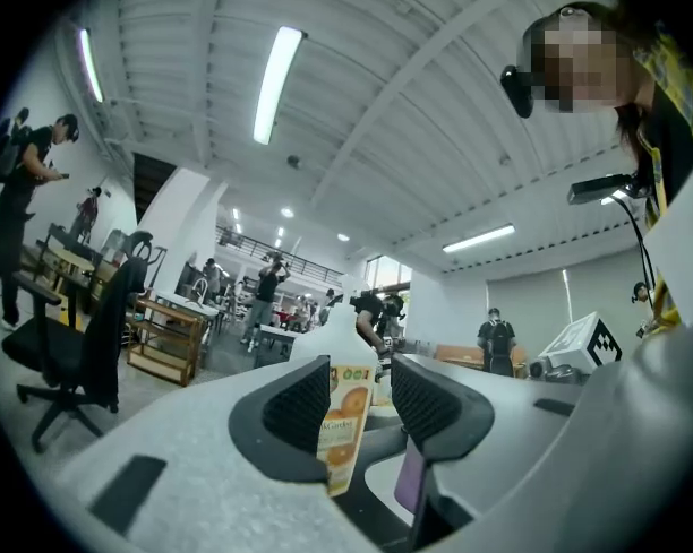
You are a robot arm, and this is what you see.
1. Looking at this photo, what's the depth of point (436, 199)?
2.1m
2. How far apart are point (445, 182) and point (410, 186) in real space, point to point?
0.5m
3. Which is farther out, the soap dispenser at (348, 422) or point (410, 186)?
Point (410, 186)
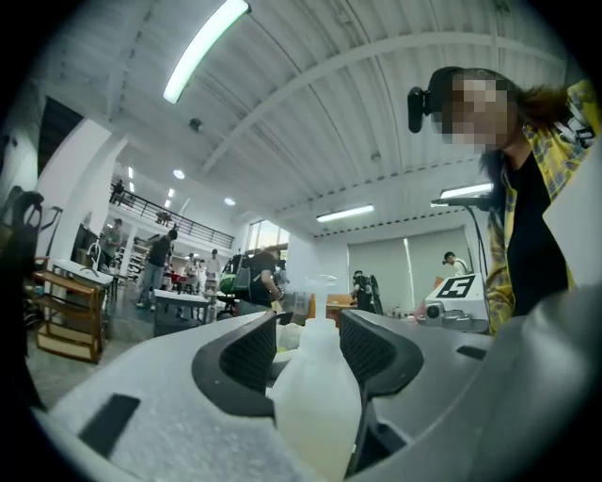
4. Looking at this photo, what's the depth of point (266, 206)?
3.2m
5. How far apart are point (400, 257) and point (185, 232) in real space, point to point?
7.4m
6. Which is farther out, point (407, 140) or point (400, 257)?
Point (400, 257)
